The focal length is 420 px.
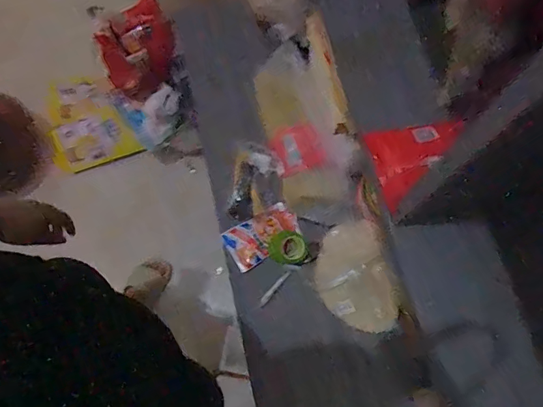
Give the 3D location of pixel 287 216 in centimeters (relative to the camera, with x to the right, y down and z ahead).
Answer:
(3.6, 3.0, 91.3)

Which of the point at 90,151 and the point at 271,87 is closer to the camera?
the point at 271,87

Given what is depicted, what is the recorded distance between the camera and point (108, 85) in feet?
4.296

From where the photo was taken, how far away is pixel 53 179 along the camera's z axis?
150.6 centimetres

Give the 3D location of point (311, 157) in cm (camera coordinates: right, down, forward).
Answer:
(8.6, -9.7, 91.2)

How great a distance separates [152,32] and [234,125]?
1.222 ft

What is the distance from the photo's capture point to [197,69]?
1.266 metres

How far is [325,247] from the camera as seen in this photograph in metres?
0.883

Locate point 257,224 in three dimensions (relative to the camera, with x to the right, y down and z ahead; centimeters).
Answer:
(-3.1, 4.8, 90.9)

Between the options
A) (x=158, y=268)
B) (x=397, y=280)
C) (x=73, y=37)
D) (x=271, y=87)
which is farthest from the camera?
(x=158, y=268)

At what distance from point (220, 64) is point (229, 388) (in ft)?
3.050

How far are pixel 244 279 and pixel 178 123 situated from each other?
0.683m

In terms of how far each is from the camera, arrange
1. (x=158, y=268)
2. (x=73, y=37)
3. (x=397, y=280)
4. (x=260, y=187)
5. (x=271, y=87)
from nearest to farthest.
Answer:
(x=397, y=280)
(x=260, y=187)
(x=271, y=87)
(x=73, y=37)
(x=158, y=268)

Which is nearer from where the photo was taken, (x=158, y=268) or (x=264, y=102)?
(x=264, y=102)

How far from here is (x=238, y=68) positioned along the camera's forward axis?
50.25 inches

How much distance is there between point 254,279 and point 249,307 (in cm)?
6.2

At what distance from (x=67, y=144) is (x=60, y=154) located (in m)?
0.047

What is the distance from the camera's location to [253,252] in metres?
0.894

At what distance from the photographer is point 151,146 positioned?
4.686 ft

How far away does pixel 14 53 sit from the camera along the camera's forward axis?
1.258 metres

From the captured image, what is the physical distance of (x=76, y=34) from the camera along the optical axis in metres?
1.196

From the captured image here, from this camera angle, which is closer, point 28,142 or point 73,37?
point 73,37

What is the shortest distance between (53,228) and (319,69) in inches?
26.24
